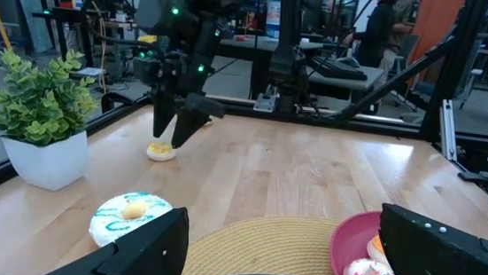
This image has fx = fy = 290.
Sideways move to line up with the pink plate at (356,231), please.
111 mm to the right
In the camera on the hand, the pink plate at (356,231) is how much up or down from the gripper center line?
139 mm down
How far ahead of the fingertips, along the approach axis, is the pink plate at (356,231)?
approximately 200 mm
